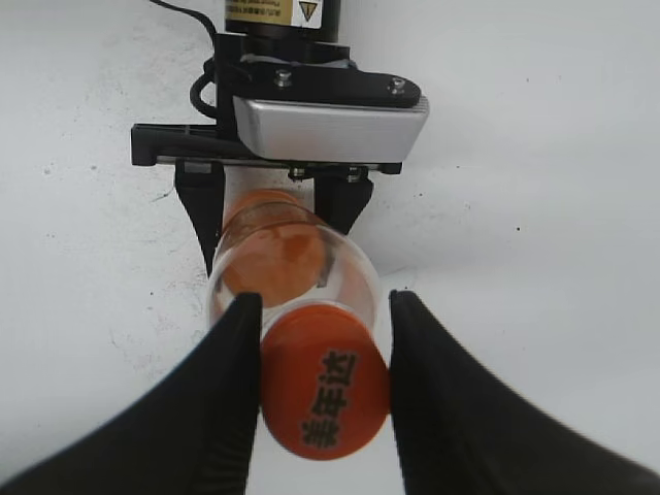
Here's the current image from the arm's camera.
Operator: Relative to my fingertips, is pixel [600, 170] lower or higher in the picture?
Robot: higher
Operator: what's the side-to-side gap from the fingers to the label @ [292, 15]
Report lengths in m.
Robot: 0.013 m left
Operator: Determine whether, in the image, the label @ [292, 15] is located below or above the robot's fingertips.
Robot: above
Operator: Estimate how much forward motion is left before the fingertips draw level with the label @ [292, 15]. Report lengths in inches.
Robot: approximately 5.9 in
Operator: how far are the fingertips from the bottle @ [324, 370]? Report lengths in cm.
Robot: approximately 1.4 cm
